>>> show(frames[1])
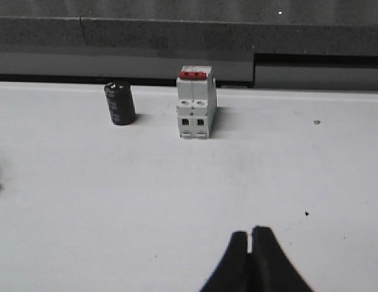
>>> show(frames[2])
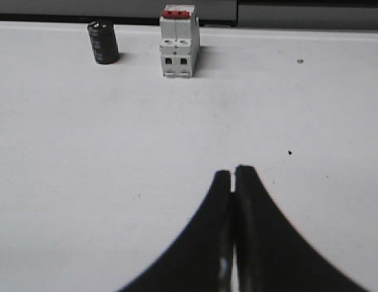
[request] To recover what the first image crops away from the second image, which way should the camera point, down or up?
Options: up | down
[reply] down
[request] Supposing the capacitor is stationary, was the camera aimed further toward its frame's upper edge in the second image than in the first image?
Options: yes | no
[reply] no
